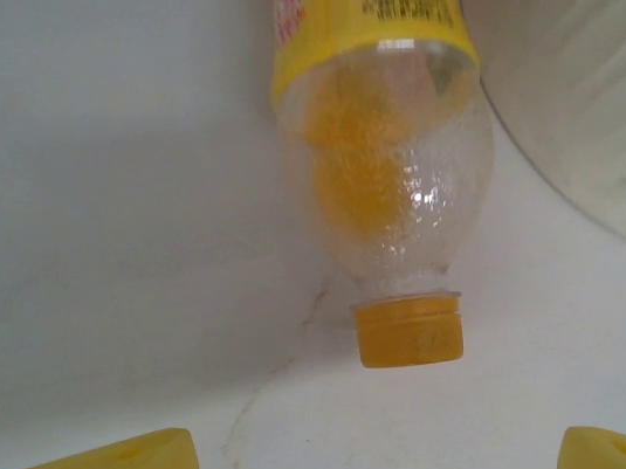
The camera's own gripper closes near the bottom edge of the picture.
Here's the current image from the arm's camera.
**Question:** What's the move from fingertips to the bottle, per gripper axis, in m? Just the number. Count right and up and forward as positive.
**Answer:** [0.001, 0.060, 0.059]

